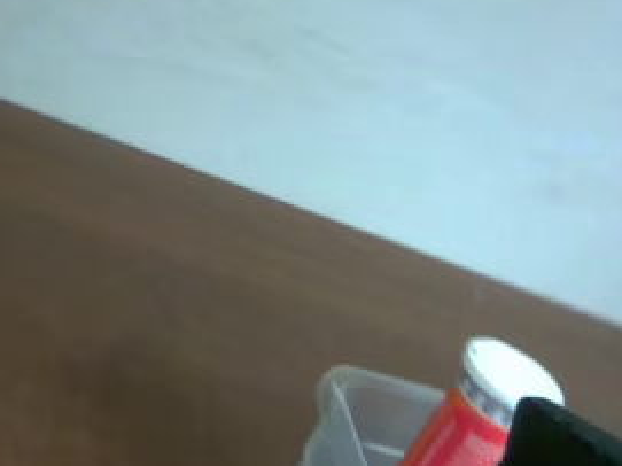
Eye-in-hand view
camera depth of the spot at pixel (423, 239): 0.72m
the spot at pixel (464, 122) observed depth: 0.66m
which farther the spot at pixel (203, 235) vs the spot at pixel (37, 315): the spot at pixel (203, 235)
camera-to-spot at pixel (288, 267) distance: 0.58m
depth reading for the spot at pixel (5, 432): 0.32m
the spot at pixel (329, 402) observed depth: 0.30m
